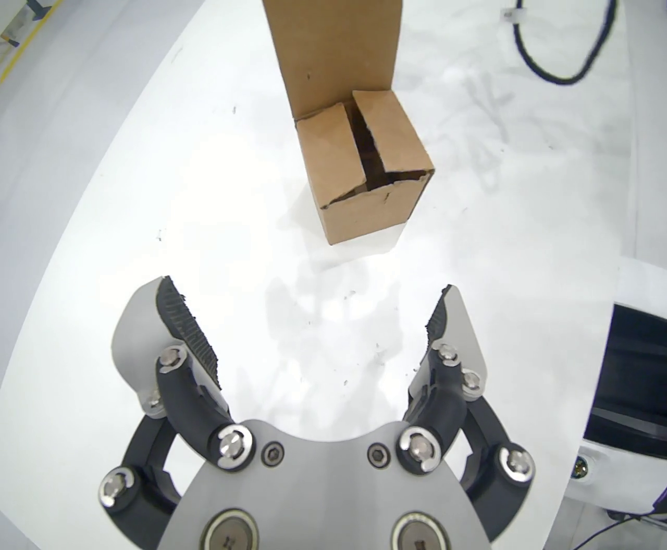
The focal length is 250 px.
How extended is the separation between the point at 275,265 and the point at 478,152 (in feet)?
0.801

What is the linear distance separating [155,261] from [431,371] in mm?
293

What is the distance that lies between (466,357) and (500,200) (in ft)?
0.757

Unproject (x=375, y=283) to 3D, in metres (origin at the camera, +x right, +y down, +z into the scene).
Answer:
(0.050, 0.003, 0.242)

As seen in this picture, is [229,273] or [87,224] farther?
[87,224]

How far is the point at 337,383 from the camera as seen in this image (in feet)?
0.748

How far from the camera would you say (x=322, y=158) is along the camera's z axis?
0.565 ft

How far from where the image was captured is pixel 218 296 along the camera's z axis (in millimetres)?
254

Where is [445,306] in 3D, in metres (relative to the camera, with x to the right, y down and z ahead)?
(0.050, 0.011, 0.103)

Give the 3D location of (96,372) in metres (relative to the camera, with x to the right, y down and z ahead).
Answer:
(-0.242, 0.097, 0.250)

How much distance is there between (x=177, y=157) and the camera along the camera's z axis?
0.952 ft

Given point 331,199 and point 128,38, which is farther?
point 128,38

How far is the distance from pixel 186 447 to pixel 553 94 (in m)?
0.544

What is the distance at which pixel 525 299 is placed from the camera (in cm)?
22.6

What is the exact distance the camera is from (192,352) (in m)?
0.085

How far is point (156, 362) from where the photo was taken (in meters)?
0.072

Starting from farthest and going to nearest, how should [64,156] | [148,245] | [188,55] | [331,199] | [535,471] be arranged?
[64,156], [188,55], [148,245], [535,471], [331,199]

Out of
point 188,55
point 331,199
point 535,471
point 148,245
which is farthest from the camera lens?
point 188,55

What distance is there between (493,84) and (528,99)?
42 millimetres

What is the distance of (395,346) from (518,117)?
285 millimetres

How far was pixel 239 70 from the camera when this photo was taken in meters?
0.306

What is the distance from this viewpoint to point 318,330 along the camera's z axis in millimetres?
238
